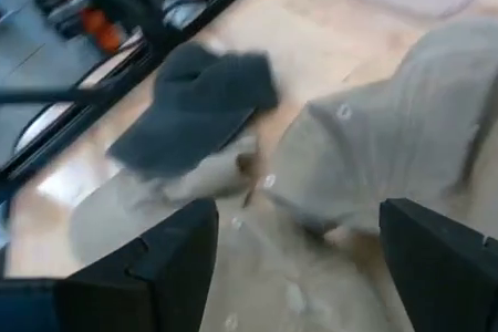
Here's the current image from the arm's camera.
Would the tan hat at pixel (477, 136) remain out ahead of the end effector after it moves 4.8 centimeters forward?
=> Yep
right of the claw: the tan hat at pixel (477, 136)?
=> Yep
